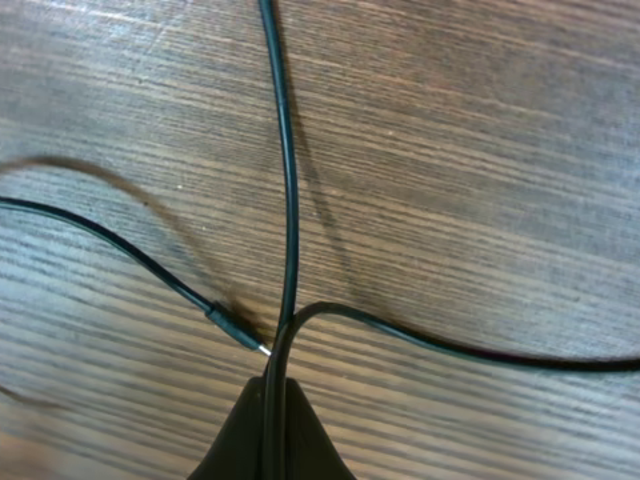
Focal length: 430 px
Of the point at [600, 330] and the point at [471, 171], the lower depth value goes to the point at [471, 171].
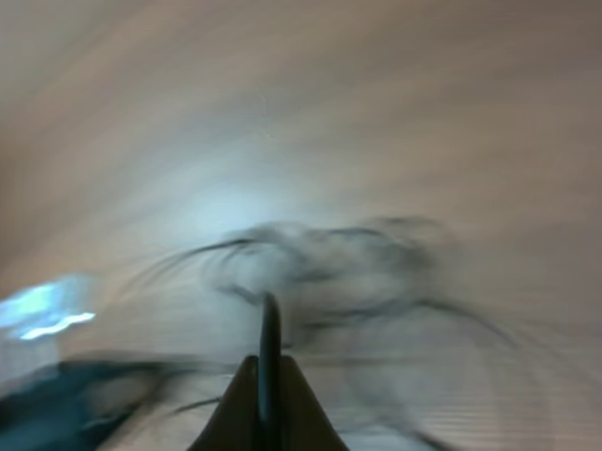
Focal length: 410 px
Of the point at [420, 122] and the point at [138, 163], the lower depth value goes to the point at [420, 122].
